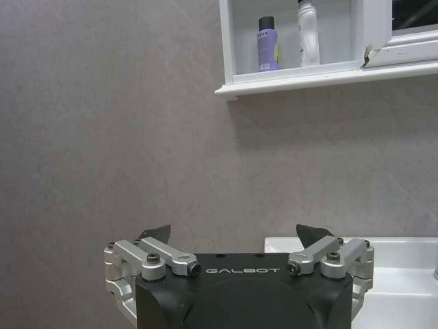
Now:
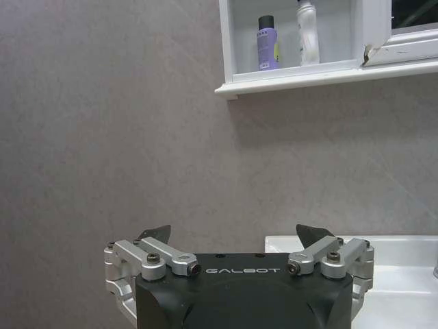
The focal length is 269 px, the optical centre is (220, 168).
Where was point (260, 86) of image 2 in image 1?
[260, 87]
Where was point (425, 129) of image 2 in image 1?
[425, 130]
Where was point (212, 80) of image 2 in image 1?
[212, 81]
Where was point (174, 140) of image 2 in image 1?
[174, 140]
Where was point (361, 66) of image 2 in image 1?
[361, 67]
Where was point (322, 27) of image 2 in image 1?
[323, 28]
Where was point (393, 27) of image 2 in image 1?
[394, 29]
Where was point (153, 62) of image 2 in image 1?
[153, 62]
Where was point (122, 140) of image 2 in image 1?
[121, 141]
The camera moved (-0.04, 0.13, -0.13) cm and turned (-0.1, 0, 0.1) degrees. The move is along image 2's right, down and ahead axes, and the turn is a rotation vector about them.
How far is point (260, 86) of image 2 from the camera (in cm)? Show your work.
Same point in image 1: (260, 87)
Lens distortion: small
Corrected for the turn = (260, 87) rotated by (0.1, 0, -0.1) degrees = (260, 86)
Parallax in x = 260 - 260 = 0 px, too small to triangulate
Depth by eye ≈ 54.9 cm
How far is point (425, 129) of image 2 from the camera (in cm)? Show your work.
Same point in image 1: (425, 130)
Lens distortion: small
Corrected for the turn = (425, 130) rotated by (0.1, 0, -0.1) degrees = (425, 129)
Parallax in x = 425 - 425 = 0 px, too small to triangulate
Depth by eye ≈ 60.0 cm
